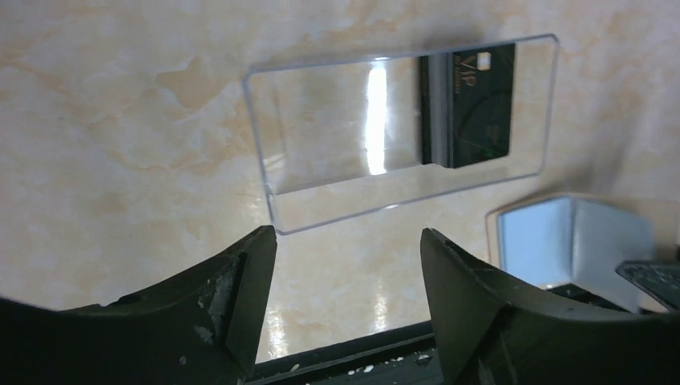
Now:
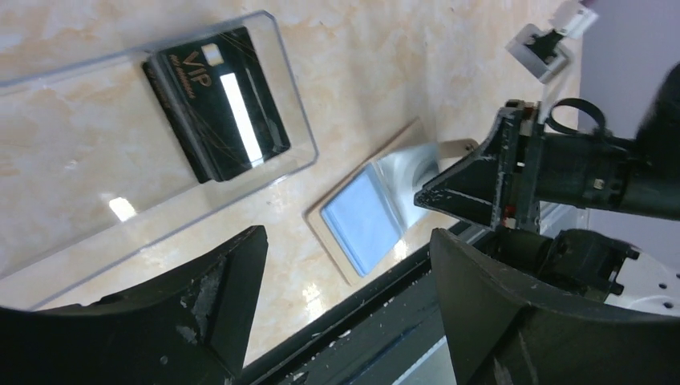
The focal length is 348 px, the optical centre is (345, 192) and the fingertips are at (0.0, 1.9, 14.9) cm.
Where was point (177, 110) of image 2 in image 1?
[435, 100]
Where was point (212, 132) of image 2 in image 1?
[459, 126]
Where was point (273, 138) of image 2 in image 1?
[499, 142]
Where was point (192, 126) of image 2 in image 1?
[444, 116]
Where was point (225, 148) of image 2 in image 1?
[463, 141]
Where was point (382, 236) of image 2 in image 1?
[542, 266]
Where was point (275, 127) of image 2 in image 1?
[503, 133]
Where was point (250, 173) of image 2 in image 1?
[471, 168]
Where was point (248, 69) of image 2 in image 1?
[505, 79]
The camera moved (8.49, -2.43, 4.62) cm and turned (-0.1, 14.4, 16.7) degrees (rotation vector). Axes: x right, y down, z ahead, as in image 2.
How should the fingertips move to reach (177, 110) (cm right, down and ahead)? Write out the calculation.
In image 1: (435, 100)
Lens distortion: small
Corrected for the turn = (435, 100) rotated by (0.1, -14.4, -16.7) degrees = (317, 92)
Parallax in x = 317 - 177 = 140 px
Pixels from centre = 317 - 345 = -28 px
Depth = (focal length * move right - pixels from centre * move ahead) / parallax = (348 * 8.49 - (-28) * 4.62) / 140 = (2954.52 - (-129.36)) / 140 = 3083.88 / 140 = 22.0 cm
Right of the camera = (x - centre x) * depth / focal length = (177 - 345) * 22.0 / 348 = -10.6 cm
Down from the camera = (y - centre y) * depth / focal length = (110 - 192) * 22.0 / 348 = -5.2 cm
Offset = (right, down, depth) - fingertips = (-10.6, -5.2, 22.0) - (0.0, 1.9, 14.9) = (-10.6, -7.1, 7.1) cm
Between the fingers? no
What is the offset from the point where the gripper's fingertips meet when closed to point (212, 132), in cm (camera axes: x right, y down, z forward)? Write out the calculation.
In image 1: (459, 126)
Lens distortion: small
Corrected for the turn = (459, 126) rotated by (0.1, -14.4, -16.7) degrees = (346, 112)
Parallax in x = 346 - 212 = 134 px
Pixels from centre = 346 - 345 = 1 px
Depth = (focal length * move right - pixels from centre * move ahead) / parallax = (348 * 8.49 - 1 * 4.62) / 134 = (2954.52 - 4.62) / 134 = 2949.9 / 134 = 22.0 cm
Right of the camera = (x - centre x) * depth / focal length = (212 - 345) * 22.0 / 348 = -8.4 cm
Down from the camera = (y - centre y) * depth / focal length = (132 - 192) * 22.0 / 348 = -3.8 cm
Offset = (right, down, depth) - fingertips = (-8.4, -3.8, 22.0) - (0.0, 1.9, 14.9) = (-8.4, -5.7, 7.1) cm
Between the fingers? no
